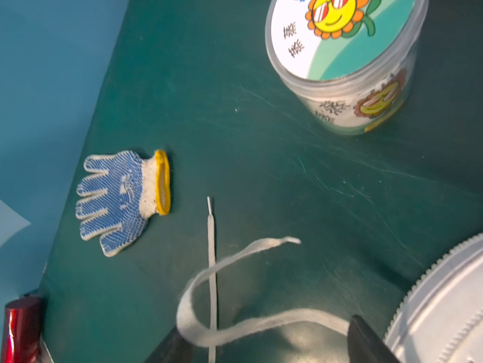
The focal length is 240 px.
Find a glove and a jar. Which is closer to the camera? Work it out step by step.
Glove: pixel (119, 198), depth ≈ 33.9 cm
Jar: pixel (357, 102), depth ≈ 14.4 cm
Depths: 14.4 < 33.9
Answer: jar
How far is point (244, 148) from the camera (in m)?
0.248
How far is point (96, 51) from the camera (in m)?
0.409
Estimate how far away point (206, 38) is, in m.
0.287
